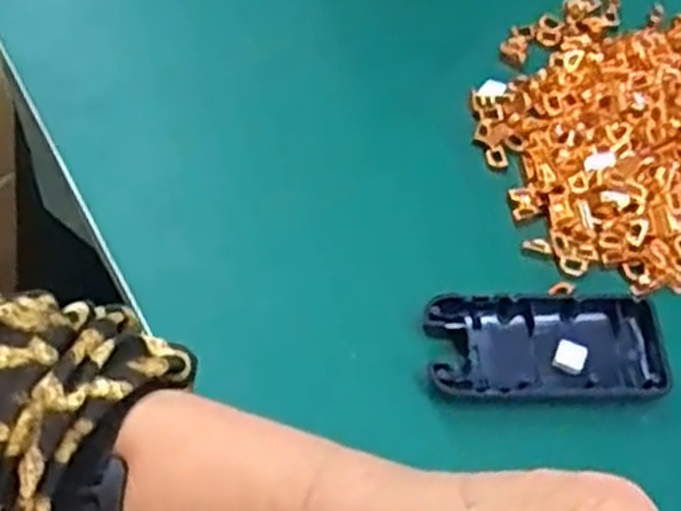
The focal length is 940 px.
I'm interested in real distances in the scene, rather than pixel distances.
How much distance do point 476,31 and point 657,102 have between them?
98 millimetres

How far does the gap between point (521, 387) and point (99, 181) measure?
206mm

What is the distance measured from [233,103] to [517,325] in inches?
6.71

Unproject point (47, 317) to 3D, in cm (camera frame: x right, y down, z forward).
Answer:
(-8.8, 1.9, 28.0)

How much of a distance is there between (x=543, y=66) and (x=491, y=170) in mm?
71

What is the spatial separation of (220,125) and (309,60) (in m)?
0.06

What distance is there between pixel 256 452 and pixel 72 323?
71 millimetres

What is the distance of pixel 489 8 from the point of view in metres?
0.48

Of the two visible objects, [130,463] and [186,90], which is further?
[186,90]

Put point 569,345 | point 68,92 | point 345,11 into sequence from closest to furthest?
point 569,345
point 68,92
point 345,11

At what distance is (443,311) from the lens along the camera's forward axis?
38.0 centimetres

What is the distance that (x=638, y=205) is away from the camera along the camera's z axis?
1.361 ft

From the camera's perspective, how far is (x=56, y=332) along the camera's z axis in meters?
0.28

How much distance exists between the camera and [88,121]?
0.43 meters

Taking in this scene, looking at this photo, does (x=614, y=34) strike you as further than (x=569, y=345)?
Yes

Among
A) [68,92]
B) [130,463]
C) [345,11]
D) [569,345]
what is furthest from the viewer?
[345,11]

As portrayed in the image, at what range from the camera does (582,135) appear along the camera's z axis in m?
0.43

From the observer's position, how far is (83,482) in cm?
25.8

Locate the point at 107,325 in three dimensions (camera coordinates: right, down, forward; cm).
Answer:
(-7.2, 2.2, 29.0)

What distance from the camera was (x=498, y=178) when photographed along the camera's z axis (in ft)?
1.41

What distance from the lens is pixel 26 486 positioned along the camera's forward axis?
0.831 feet

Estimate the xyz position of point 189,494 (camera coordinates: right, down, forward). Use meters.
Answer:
(-0.041, 0.065, 0.253)

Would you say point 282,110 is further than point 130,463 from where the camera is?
Yes
